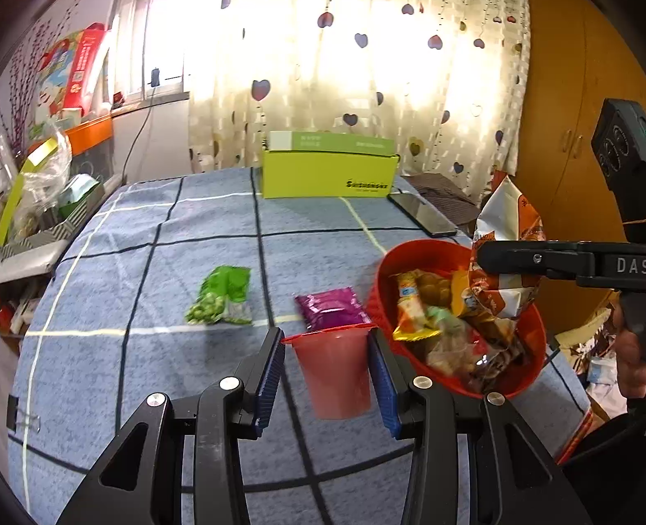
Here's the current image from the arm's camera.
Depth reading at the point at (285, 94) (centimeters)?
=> It's 56.9 cm away.
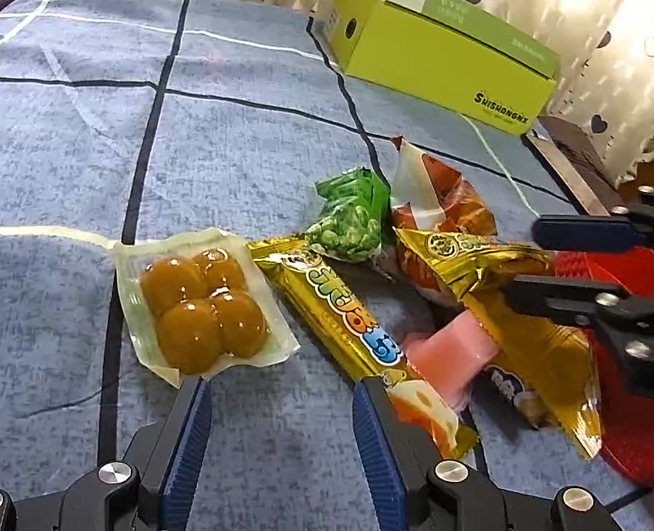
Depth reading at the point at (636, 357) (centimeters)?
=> It's 11.4 cm away.
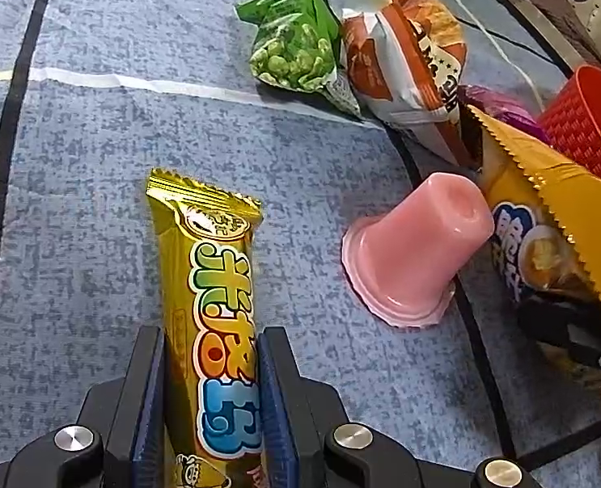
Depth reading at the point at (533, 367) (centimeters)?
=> It's 18.1 cm away.
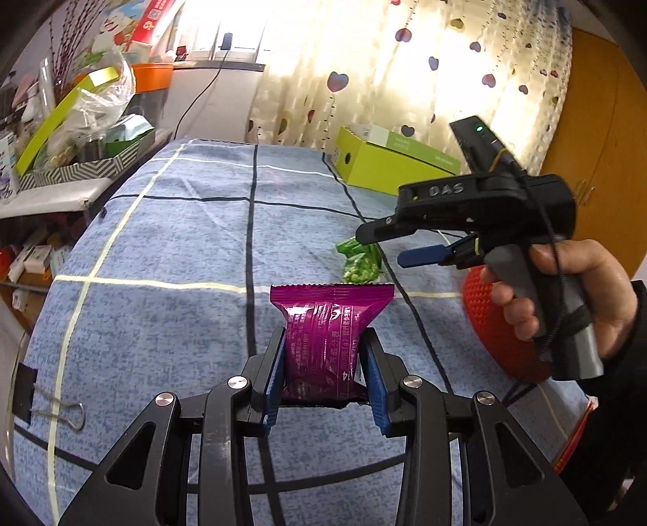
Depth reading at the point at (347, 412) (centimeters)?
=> It's 15.4 cm away.
